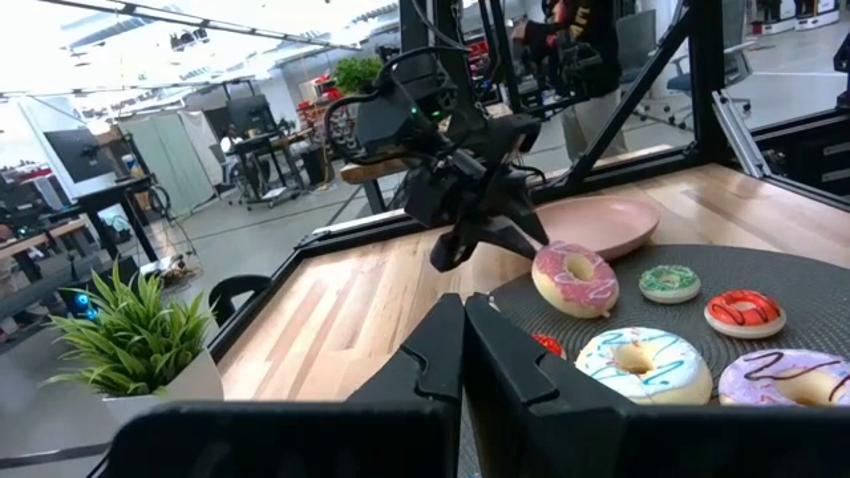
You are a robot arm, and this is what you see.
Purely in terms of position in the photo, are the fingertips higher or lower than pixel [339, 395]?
Higher.
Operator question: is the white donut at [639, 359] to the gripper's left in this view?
No.
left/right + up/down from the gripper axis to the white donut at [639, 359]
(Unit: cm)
13.7 cm to the right, then 12.3 cm down.
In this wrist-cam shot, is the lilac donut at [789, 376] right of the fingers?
Yes.
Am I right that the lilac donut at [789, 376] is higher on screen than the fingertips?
No.
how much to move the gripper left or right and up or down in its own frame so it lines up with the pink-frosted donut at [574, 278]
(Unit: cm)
12.4 cm to the right, then 11.0 cm down.
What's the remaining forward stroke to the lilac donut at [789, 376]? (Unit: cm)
11.0 cm.
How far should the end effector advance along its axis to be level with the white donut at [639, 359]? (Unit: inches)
6.2 in.
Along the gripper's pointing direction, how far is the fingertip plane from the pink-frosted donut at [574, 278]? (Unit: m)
0.268 m.
